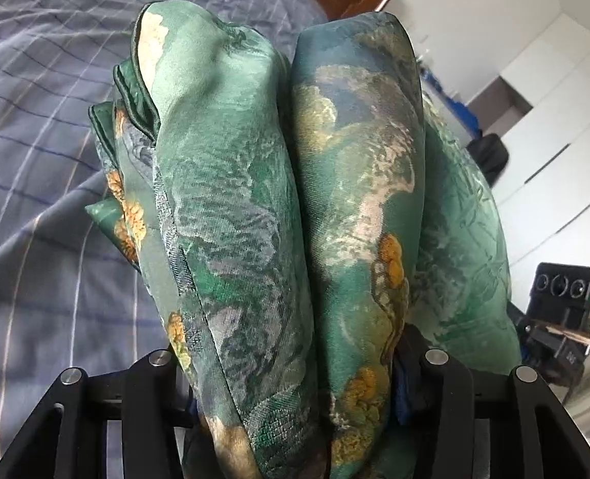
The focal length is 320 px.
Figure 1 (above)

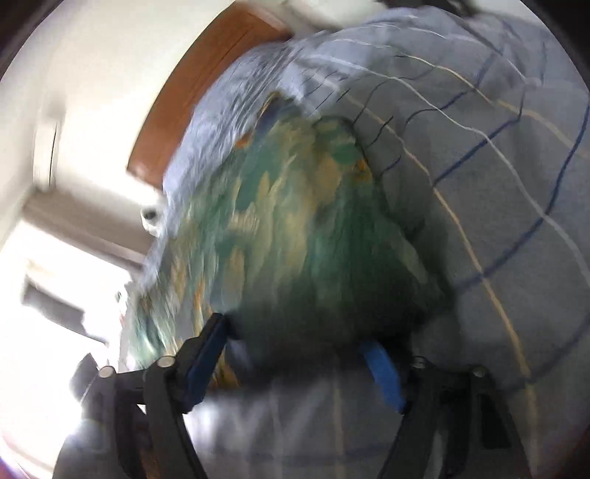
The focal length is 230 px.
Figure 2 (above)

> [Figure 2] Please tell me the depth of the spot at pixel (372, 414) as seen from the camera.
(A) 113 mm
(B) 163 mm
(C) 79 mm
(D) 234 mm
C
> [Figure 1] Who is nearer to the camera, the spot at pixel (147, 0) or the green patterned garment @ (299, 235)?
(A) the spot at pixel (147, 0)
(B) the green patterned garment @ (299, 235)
B
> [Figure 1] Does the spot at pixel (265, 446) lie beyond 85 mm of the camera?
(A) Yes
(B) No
B
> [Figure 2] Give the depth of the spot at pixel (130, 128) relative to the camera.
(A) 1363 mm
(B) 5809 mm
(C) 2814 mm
A
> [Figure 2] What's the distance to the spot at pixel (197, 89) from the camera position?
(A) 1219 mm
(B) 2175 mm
A
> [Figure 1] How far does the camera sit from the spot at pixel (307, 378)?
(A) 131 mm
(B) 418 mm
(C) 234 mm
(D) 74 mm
D
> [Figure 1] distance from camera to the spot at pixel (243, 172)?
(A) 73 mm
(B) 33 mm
A
